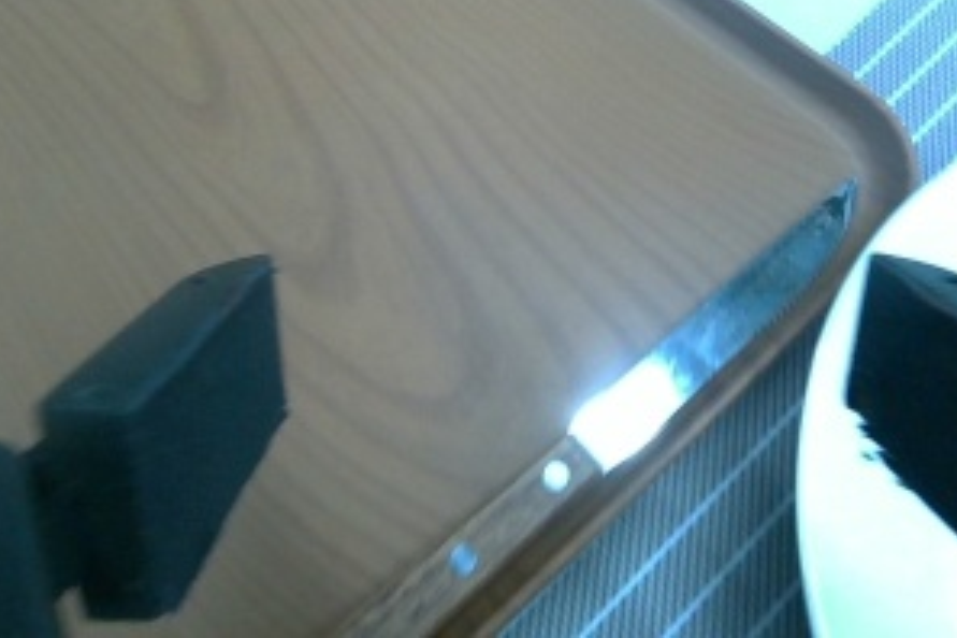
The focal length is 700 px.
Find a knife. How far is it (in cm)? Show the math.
Pixel: (697, 339)
Opposite edges: (591, 397), (635, 449)
Size in pixels = √((635 − 591)² + (449 − 397)²) = 68 px
Physical size ≈ 1.6 cm
Depth = focal length × physical size ÷ size in pixels = 700 × 1.6 ÷ 68 = 16.5 cm
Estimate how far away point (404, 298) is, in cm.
19.1
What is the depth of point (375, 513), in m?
0.167
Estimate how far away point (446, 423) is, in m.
0.175
